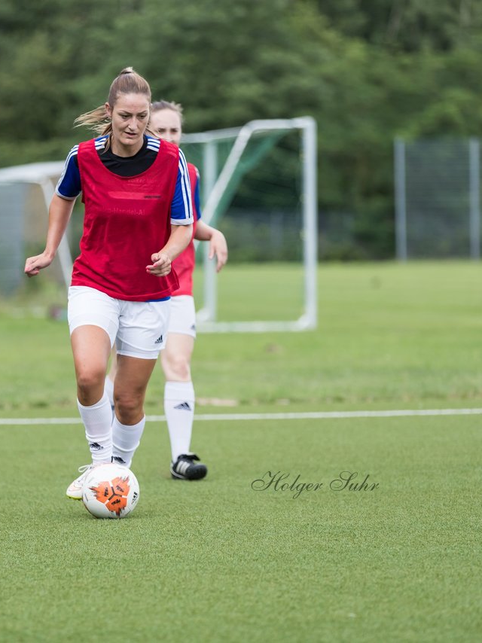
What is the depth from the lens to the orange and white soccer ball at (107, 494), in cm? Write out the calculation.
Edge pixels: (82, 490), (139, 490)
Physical span parallel to the image plane: about 28.6 cm
Span in pixels = 139 - 82 = 57 px
Focal length: about 2390 px
Distance = focal length * physical span / span in pixels = 2390 * 28.6 / 57 = 1199.2 cm
